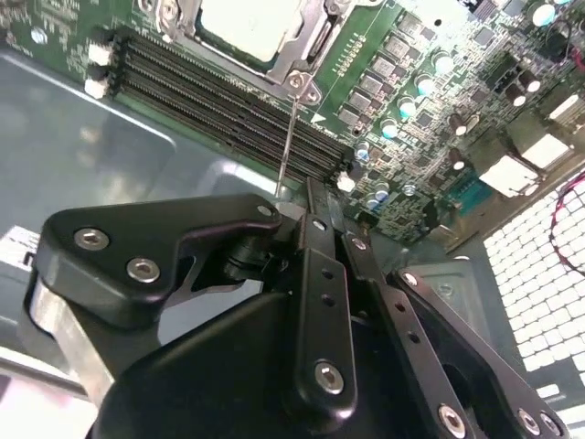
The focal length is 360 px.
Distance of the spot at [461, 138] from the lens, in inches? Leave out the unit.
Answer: 8.0
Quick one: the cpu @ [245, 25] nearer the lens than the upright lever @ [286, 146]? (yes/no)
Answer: Yes
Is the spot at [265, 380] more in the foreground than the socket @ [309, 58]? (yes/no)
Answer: Yes
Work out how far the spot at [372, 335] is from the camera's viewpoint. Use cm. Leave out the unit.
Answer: 8.9
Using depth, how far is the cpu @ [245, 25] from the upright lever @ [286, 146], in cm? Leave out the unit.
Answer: 7.1
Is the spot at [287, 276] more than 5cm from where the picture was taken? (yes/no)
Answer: Yes
